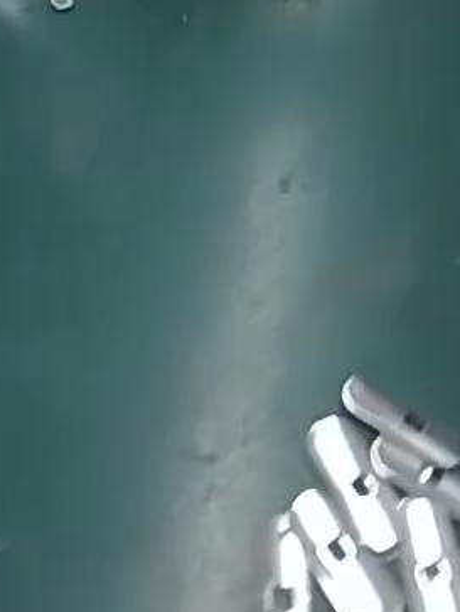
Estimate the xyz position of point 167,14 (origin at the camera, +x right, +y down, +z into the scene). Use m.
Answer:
(-0.032, -0.150, 0.473)

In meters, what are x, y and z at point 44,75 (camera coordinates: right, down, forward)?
(-0.091, -0.114, 0.453)

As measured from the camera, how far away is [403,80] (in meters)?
0.441

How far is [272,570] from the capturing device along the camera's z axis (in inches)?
12.76

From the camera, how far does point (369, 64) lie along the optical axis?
44.8 centimetres

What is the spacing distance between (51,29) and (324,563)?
0.293m

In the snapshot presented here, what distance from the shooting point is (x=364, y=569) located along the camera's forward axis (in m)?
0.325

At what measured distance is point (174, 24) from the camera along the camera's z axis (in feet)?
1.550

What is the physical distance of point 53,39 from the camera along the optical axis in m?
0.462

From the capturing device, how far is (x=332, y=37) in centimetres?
47.0

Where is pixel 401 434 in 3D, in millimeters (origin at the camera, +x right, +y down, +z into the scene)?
(63, 47, 352)

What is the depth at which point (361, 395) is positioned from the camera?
1.185 ft

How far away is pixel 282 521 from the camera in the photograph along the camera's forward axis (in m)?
0.331
